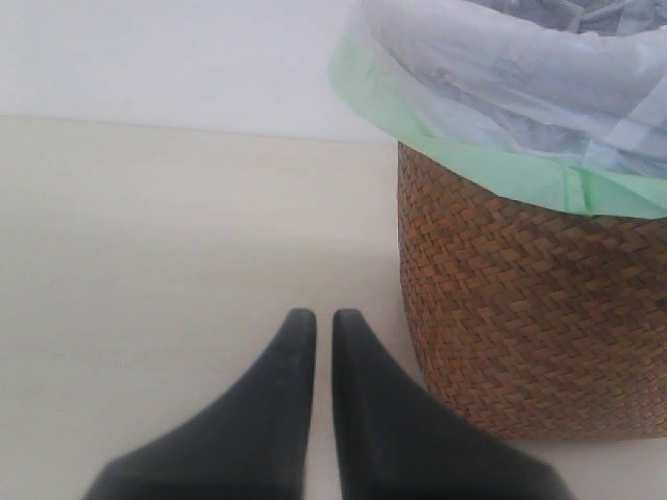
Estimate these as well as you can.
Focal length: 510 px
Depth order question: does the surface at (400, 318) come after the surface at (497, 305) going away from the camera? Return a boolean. True
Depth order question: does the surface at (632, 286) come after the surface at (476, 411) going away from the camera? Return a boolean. False
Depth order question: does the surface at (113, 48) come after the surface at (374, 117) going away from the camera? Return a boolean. True
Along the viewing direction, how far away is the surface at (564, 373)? I'd estimate 24.7 centimetres.
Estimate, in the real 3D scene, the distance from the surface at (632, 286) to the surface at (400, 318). roughly 20.9 centimetres
